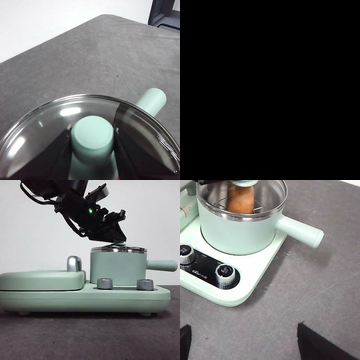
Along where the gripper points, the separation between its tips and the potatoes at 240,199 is 282mm.
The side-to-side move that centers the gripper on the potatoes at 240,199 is 6mm to the left.
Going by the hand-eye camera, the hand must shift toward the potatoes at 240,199 up.
